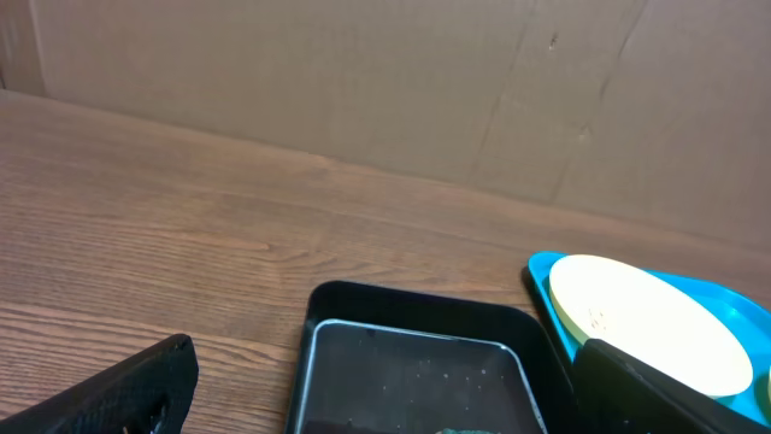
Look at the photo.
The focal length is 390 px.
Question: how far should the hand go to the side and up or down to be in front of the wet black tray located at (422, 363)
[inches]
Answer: right 1.1 and down 6.4

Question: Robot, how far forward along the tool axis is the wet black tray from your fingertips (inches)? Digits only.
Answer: 6.0

